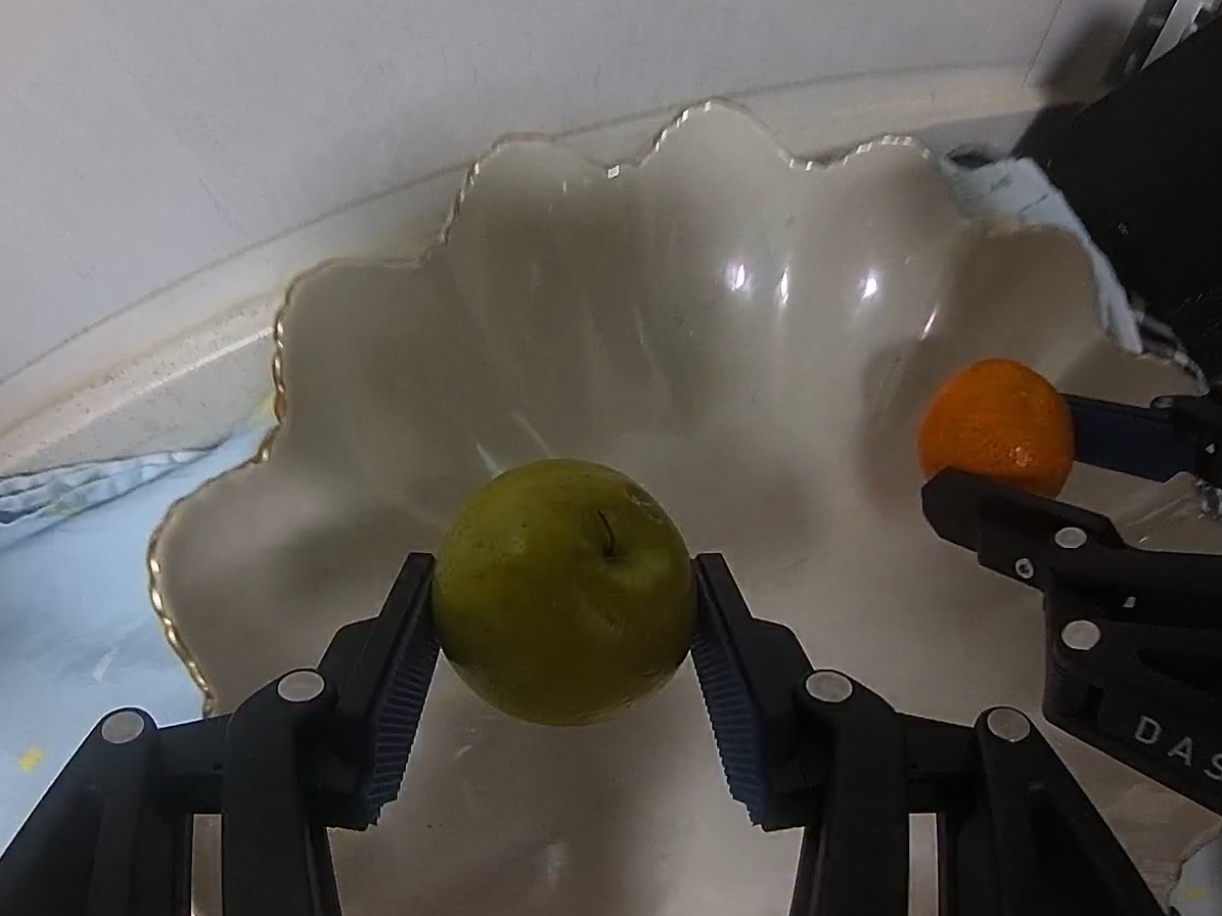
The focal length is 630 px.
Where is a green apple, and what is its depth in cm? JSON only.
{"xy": [561, 573], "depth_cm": 9.0}
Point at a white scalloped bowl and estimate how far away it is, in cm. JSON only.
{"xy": [737, 324], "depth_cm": 18.2}
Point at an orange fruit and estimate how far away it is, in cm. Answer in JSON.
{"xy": [999, 420], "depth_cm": 12.5}
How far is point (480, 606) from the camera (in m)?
0.09
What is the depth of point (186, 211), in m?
0.13
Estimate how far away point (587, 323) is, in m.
0.17
